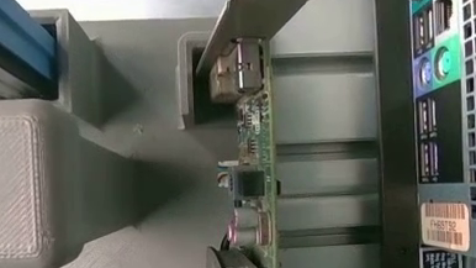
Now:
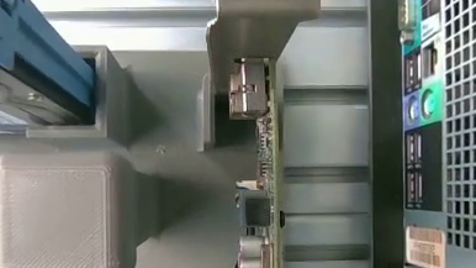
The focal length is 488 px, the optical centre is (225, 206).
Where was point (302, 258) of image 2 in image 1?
[300, 244]
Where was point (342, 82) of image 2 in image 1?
[341, 48]
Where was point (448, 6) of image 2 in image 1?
out of view
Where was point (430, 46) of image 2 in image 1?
out of view
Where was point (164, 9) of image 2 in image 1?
out of view
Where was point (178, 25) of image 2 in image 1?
out of view
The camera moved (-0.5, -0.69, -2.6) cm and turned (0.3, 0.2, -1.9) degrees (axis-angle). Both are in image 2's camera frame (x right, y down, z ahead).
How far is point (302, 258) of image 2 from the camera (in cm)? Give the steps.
Same point in image 1: (300, 244)
Lens distortion: small
Without the rotation = (300, 244) rotated by (-0.3, -0.2, 1.9) degrees = (297, 249)
Parallax in y = 249 - 258 = -9 px, too small to triangulate
Depth ~ 25.2 cm
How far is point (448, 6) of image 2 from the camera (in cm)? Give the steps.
Same point in image 1: out of view, so can't triangulate
Depth ~ 19.0 cm
